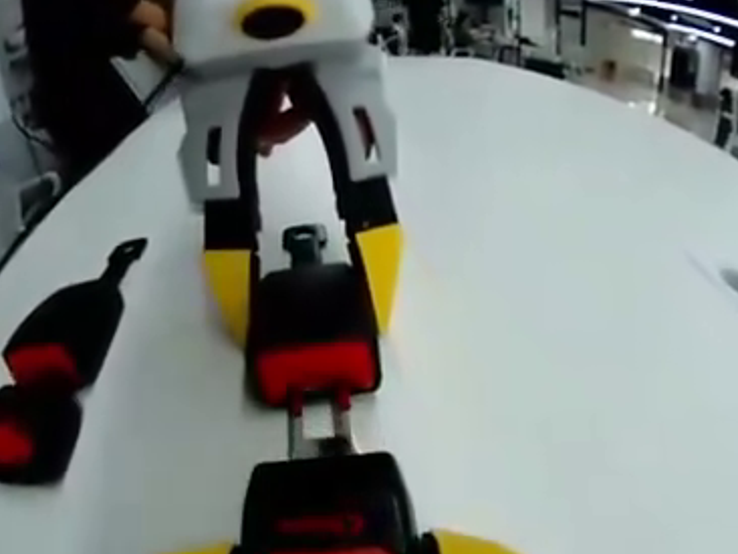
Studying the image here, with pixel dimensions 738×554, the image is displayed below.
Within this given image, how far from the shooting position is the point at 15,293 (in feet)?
0.84

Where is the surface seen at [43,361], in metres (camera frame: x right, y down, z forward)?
(-0.151, 0.034, 0.153)

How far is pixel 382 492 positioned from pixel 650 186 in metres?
0.45

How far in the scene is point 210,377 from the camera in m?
0.18

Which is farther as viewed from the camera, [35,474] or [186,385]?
[186,385]

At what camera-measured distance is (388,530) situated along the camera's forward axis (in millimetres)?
97

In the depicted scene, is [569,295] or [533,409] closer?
[533,409]

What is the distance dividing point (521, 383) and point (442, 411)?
39 millimetres

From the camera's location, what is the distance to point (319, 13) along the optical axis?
0.422 ft

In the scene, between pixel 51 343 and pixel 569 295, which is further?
pixel 569 295

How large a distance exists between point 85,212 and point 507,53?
19.498 feet

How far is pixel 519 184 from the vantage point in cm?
35.8

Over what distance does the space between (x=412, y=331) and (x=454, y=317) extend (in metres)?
0.02

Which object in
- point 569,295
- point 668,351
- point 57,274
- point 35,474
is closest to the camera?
point 35,474

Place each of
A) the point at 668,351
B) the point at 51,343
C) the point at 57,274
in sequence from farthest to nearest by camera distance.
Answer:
the point at 57,274
the point at 668,351
the point at 51,343

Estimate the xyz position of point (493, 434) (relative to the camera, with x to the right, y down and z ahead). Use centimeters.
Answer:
(4.9, 5.8, 15.1)

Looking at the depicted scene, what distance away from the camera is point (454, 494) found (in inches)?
5.10

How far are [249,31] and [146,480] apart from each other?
0.566 feet

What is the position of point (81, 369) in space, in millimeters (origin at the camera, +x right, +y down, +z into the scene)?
(-134, 39, 163)

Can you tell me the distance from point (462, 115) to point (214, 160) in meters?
0.49

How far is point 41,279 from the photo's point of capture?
26.9 centimetres

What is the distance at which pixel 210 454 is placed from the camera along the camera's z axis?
5.64 inches

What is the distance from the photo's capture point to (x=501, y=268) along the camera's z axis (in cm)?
24.4
